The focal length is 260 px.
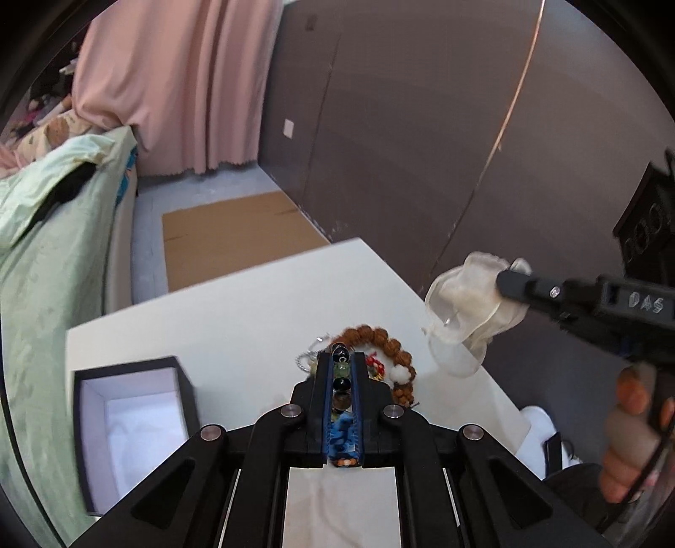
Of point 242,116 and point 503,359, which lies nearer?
point 503,359

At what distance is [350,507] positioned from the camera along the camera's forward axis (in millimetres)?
158

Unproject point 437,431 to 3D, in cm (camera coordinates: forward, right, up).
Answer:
(7.2, 3.2, -4.5)

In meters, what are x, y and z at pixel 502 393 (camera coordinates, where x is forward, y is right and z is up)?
(0.251, 0.196, -0.121)

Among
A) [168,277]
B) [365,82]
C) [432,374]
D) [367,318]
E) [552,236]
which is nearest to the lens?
[432,374]

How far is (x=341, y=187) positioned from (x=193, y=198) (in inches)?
33.15

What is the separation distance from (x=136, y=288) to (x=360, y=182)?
35.80 inches

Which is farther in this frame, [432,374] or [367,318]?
[367,318]

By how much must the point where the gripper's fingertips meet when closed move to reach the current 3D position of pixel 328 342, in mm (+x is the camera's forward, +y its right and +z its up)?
(136, -11, -17)

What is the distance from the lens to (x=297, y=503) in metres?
0.153

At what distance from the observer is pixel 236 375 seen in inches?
8.63

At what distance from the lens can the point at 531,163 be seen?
39.2 centimetres

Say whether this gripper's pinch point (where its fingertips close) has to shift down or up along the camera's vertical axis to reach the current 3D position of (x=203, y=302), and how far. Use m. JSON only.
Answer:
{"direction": "up", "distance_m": 0.025}

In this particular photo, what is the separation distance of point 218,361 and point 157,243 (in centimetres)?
100.2

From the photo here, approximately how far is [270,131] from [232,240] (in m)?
0.805

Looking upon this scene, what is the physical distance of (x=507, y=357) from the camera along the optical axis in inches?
22.43

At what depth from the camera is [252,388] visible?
21.6 centimetres

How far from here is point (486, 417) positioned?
0.229 m

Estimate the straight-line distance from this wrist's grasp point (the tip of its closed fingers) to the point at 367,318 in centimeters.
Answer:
17.0

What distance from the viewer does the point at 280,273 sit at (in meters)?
0.317

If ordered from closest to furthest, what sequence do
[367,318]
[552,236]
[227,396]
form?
1. [227,396]
2. [367,318]
3. [552,236]

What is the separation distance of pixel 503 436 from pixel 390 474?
0.140m

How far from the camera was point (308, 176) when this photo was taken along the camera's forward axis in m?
1.112

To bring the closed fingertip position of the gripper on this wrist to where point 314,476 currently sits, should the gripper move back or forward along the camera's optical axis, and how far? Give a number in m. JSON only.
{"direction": "forward", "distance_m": 0.042}

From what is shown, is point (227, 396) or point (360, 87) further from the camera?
point (360, 87)

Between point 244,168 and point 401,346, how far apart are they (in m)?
1.680

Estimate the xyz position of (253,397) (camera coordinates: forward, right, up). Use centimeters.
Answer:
(21.0, -7.7, -9.3)
